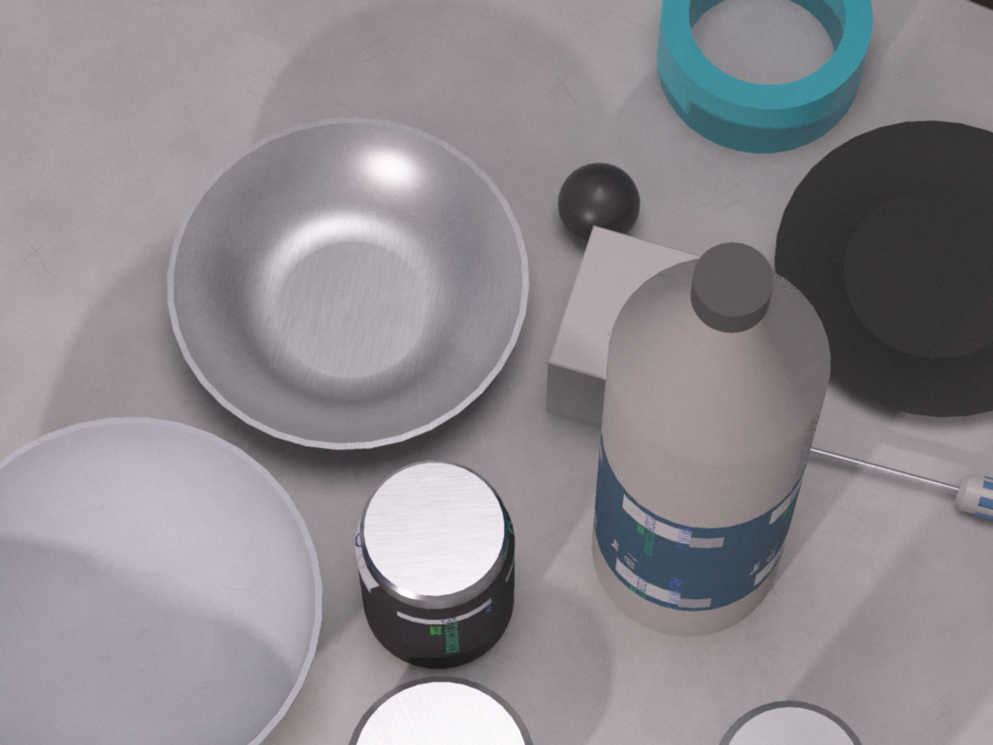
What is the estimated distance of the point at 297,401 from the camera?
55.56 inches

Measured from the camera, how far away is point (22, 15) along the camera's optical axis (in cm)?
150.0

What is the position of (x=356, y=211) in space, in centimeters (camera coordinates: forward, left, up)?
(145.1, 6.8, 7.8)

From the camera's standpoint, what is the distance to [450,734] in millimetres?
1325

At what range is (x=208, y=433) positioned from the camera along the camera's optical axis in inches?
53.08

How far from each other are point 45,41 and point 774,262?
0.38 meters

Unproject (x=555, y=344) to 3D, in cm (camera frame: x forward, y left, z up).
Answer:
(136.2, -2.7, 1.3)

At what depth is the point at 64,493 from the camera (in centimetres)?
137.5

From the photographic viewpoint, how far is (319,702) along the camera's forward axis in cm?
136.7

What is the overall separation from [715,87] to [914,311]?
14.4 centimetres

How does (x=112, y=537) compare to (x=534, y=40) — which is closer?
(x=112, y=537)

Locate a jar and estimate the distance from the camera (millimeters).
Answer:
(436,564), 1284 millimeters

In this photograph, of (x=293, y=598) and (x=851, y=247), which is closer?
(x=293, y=598)

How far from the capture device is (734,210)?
1458 millimetres

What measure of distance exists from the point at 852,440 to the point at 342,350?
0.809 ft

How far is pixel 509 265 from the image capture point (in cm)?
141.6

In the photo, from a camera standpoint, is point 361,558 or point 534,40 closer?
point 361,558

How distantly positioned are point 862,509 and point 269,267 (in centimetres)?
30.7

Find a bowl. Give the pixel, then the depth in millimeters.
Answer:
(347,283), 1440 millimeters
